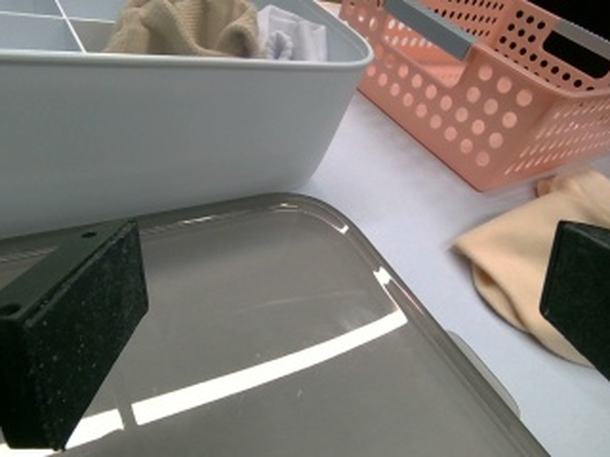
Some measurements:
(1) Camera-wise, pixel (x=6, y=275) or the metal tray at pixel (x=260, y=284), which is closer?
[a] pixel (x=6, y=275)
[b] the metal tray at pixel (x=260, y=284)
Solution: [a]
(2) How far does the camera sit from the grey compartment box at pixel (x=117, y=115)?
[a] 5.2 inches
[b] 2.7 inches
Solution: [a]
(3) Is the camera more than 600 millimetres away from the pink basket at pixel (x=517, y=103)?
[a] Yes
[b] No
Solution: [b]
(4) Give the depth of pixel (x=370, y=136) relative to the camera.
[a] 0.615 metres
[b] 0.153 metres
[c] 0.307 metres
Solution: [c]
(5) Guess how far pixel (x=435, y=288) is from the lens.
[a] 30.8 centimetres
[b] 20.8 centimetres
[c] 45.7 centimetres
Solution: [b]
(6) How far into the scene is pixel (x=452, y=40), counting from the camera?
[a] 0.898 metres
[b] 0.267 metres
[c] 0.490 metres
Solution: [b]
